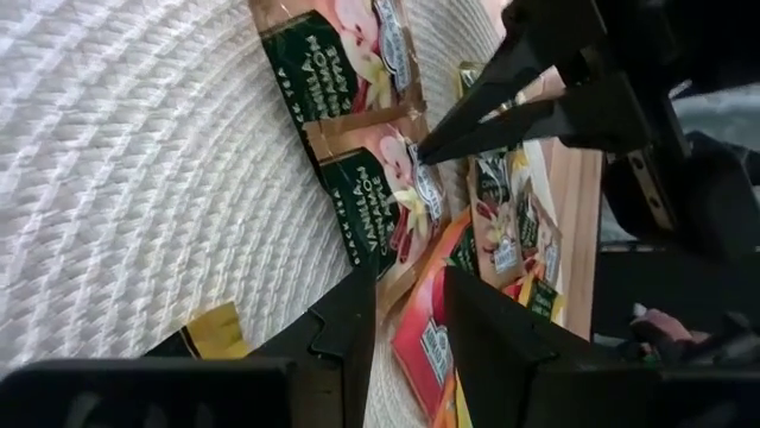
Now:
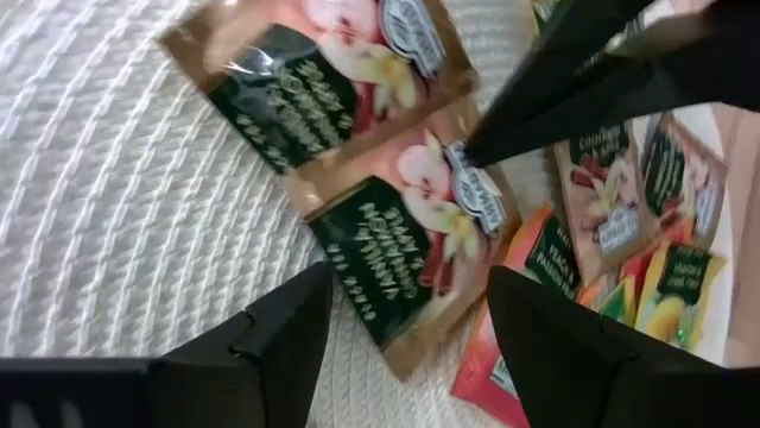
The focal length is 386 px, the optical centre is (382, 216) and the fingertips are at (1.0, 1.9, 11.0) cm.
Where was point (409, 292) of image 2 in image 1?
[383, 248]
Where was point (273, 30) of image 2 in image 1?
[313, 14]
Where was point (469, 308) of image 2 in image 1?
[415, 280]
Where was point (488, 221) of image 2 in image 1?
[433, 210]
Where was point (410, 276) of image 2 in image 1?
[385, 235]
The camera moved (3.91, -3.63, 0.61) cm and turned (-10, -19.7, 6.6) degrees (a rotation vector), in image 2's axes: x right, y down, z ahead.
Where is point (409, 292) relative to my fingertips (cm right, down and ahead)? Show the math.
Match in image 1: (383, 248)
Lens distortion: small
Without the rotation = (383, 248) rotated by (10, 19.7, -6.6) degrees = (521, 171)
Parallax in y = 171 - 292 = -121 px
Pixels from centre = 171 - 216 = -45 px
Depth = (focal length * move down - pixels from centre * move ahead) / parallax = (386 * (-3.63) - (-45) * 0.61) / (-121) = (-1401.18 - (-27.45)) / (-121) = -1373.73 / (-121) = 11.4 cm
Right of the camera = (x - centre x) * depth / focal length = (409 - 382) * 11.4 / 386 = 0.8 cm
Down from the camera = (y - centre y) * depth / focal length = (292 - 216) * 11.4 / 386 = 2.2 cm
Offset = (right, down, depth) - fingertips = (0.8, 2.2, 11.4) - (1.0, 1.9, 11.0) = (-0.2, 0.3, 0.4) cm
Between the fingers? yes
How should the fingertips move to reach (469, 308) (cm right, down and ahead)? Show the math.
Match in image 1: (415, 280)
Lens distortion: small
Without the rotation = (415, 280) rotated by (10, 19.7, -6.6) degrees = (561, 202)
Parallax in y = 202 - 308 = -106 px
Pixels from centre = 202 - 216 = -14 px
Depth = (focal length * move down - pixels from centre * move ahead) / parallax = (386 * (-3.63) - (-14) * 0.61) / (-106) = (-1401.18 - (-8.54)) / (-106) = -1392.64 / (-106) = 13.1 cm
Right of the camera = (x - centre x) * depth / focal length = (469 - 382) * 13.1 / 386 = 3.0 cm
Down from the camera = (y - centre y) * depth / focal length = (308 - 216) * 13.1 / 386 = 3.1 cm
Offset = (right, down, depth) - fingertips = (3.0, 3.1, 13.1) - (1.0, 1.9, 11.0) = (2.0, 1.2, 2.1) cm
Between the fingers? no
